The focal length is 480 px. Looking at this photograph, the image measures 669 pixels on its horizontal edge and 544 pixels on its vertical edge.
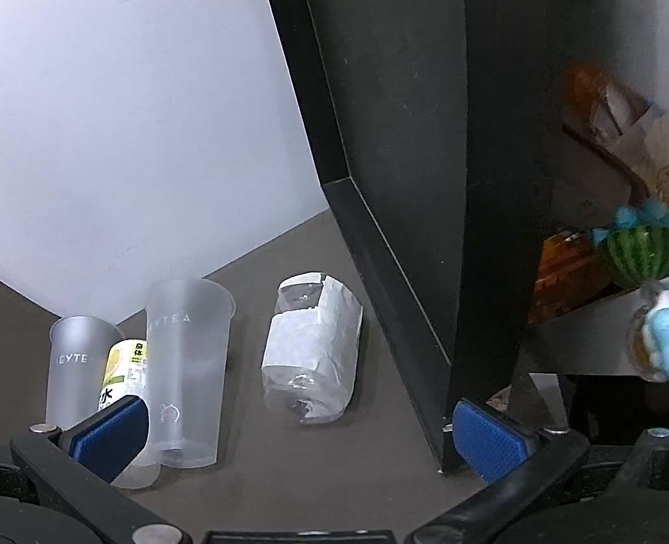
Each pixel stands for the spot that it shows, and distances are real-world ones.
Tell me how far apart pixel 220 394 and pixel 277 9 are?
13.32 inches

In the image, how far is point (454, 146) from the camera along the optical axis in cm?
20.6

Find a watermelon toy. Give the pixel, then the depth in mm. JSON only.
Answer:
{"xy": [642, 253], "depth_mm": 160}

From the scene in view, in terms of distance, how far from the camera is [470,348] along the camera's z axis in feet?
0.602

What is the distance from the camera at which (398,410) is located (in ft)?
1.065

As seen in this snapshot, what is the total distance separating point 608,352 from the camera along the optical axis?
21.3cm

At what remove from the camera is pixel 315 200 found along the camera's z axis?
529mm

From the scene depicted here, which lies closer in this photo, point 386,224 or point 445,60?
point 445,60

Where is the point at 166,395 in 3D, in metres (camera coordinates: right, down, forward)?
(-0.129, 0.095, 0.346)

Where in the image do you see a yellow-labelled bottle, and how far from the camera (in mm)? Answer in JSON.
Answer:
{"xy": [123, 368], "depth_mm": 386}

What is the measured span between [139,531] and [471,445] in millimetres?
89

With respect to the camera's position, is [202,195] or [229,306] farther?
[202,195]

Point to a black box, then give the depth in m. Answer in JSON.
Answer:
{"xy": [414, 150], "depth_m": 0.264}

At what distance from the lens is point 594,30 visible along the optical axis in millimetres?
125

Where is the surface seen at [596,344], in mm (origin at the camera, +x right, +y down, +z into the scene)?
(140, 37, 228)

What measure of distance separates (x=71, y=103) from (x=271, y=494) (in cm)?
39.8

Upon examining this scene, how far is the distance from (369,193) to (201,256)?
0.215m

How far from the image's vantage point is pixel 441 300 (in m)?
0.303

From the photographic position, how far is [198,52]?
402 mm

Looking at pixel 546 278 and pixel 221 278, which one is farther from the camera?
pixel 221 278
